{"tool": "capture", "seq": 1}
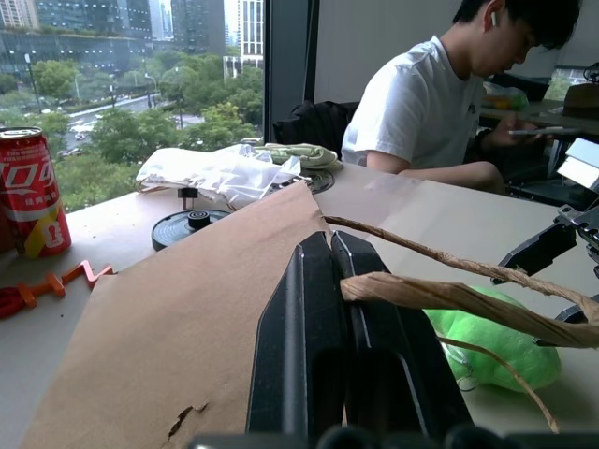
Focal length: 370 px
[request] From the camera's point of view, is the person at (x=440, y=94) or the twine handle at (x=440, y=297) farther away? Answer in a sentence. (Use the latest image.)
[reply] Between the person at (x=440, y=94) and the twine handle at (x=440, y=297), the one that lies farther from the camera is the person.
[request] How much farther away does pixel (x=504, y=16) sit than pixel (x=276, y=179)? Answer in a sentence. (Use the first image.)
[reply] Relative to the camera, pixel (x=504, y=16) is deeper than pixel (x=276, y=179) by 10.1 inches.
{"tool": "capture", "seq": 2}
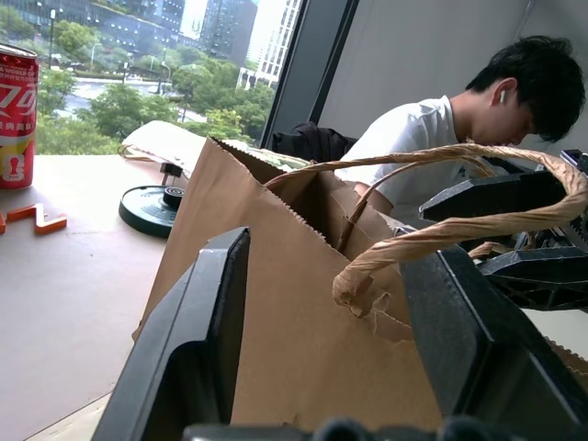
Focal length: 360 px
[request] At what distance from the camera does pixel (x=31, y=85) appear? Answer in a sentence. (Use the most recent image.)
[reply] Pixel (x=31, y=85) has a depth from the camera of 14.2 inches.
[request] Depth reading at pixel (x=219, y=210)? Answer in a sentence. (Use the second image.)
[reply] Looking through the camera, pixel (x=219, y=210) is about 7.3 inches away.
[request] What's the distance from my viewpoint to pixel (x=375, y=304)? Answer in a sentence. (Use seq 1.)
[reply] The range from the camera to pixel (x=375, y=304) is 2.5 inches.
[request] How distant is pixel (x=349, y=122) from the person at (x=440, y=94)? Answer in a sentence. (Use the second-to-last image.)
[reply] The straight-line distance between the person at (x=440, y=94) and pixel (x=349, y=122) is 8.9 inches.
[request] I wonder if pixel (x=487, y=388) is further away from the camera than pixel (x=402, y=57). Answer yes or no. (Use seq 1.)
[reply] No
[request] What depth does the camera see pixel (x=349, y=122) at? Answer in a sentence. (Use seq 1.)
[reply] The z-distance from the camera to pixel (x=349, y=122) is 36.9 inches.
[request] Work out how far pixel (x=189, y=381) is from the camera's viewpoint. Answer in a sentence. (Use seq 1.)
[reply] Looking through the camera, pixel (x=189, y=381) is about 4.4 inches away.
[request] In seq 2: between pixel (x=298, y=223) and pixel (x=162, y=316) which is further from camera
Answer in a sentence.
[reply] Between pixel (x=298, y=223) and pixel (x=162, y=316), the object deeper in the scene is pixel (x=298, y=223).
